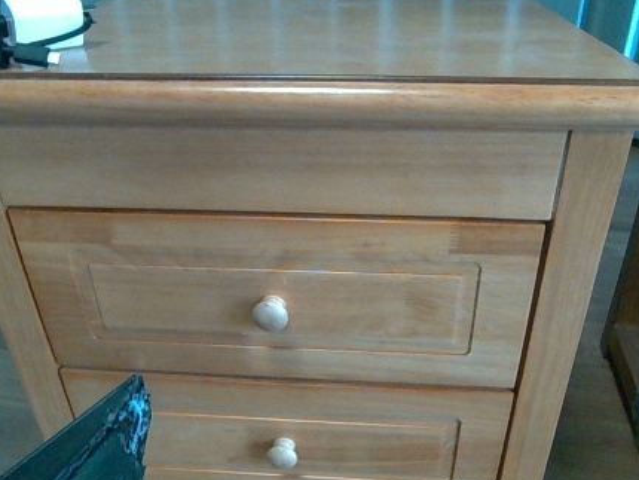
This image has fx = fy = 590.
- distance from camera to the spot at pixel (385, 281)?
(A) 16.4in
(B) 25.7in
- (A) 16.4in
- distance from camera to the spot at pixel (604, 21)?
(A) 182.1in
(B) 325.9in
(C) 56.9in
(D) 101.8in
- (C) 56.9in
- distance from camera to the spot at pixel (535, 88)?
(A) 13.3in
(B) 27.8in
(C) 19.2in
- (A) 13.3in
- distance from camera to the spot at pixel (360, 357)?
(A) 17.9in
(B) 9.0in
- (A) 17.9in
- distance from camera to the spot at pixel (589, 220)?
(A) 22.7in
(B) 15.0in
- (B) 15.0in
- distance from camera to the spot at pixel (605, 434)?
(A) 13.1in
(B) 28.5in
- (B) 28.5in
